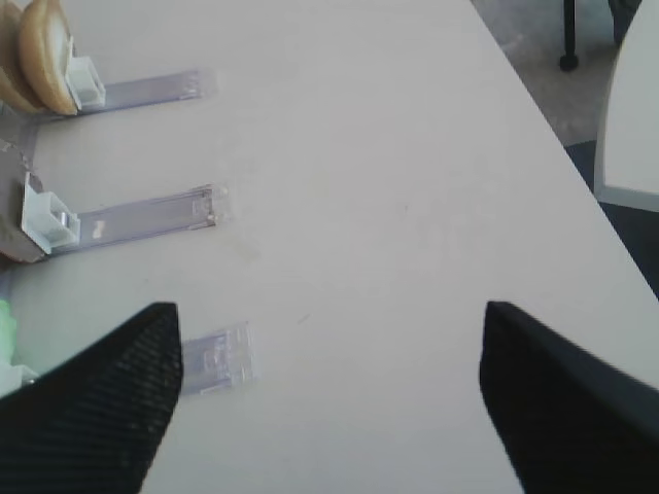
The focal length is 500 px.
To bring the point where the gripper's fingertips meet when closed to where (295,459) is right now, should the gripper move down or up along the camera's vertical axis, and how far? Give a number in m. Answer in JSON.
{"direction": "down", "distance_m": 0.106}

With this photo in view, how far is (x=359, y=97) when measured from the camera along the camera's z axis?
1.506ft

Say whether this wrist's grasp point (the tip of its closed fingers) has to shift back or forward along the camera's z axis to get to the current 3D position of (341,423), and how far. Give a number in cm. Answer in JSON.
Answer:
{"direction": "forward", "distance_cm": 17.7}

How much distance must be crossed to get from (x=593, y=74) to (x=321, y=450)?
1.713 metres

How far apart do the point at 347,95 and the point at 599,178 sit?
0.253 metres

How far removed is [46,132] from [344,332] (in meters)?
0.323

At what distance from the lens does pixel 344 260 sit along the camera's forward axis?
0.362 metres

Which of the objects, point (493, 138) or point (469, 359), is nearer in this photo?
point (469, 359)

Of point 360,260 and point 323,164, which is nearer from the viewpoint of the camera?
point 360,260

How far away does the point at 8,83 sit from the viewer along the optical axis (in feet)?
1.290

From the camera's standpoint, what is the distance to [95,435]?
82 millimetres

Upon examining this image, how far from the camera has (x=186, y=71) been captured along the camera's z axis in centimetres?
48.8

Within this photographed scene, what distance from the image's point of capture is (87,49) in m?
0.512

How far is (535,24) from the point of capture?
5.909ft

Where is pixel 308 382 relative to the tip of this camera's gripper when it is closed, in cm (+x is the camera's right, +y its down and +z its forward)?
(-1.5, 6.9, 19.2)

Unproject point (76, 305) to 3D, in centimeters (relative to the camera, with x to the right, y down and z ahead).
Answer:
(-17.7, 5.1, 35.0)

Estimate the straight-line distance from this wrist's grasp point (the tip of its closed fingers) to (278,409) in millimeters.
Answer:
204

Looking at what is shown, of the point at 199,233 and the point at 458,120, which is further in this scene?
the point at 458,120

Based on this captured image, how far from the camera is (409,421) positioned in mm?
299

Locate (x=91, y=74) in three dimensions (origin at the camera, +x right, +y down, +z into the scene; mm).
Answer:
(-212, -138, 445)

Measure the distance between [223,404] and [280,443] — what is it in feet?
0.138

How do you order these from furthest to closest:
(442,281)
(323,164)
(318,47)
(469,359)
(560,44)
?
(560,44) → (318,47) → (323,164) → (442,281) → (469,359)

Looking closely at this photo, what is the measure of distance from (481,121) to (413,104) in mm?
61

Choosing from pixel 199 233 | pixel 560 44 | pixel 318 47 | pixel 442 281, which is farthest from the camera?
pixel 560 44

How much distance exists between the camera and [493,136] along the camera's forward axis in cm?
42.6

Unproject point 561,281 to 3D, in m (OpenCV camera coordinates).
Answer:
(0.158, 0.035, 0.348)
